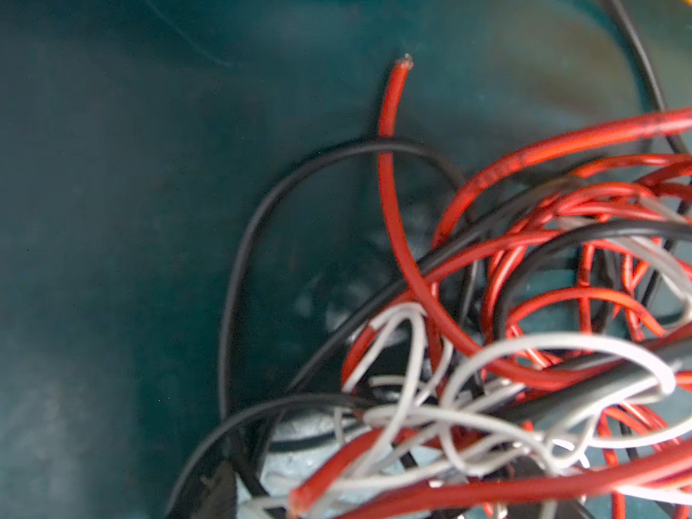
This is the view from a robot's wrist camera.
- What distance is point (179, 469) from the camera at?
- 10.0 cm.
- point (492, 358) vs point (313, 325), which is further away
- Point (313, 325).
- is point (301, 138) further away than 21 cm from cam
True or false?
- False.
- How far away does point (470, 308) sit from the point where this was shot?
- 10.3 cm.
